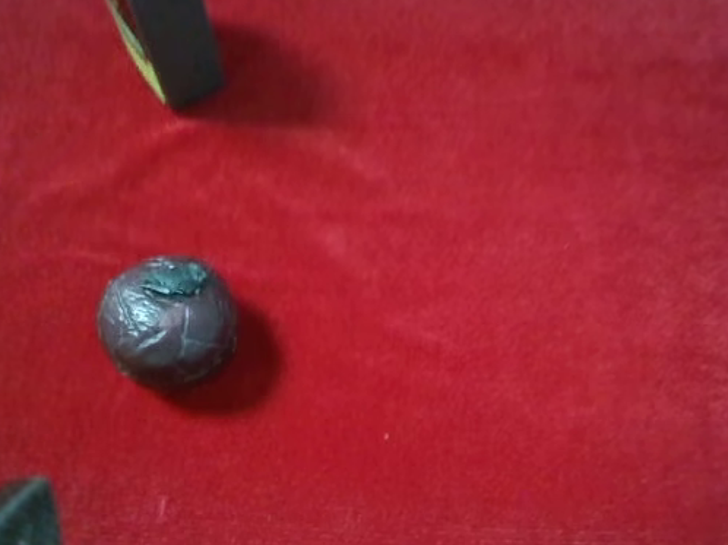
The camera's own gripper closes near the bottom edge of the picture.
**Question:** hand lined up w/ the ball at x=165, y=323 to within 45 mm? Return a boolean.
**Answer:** false

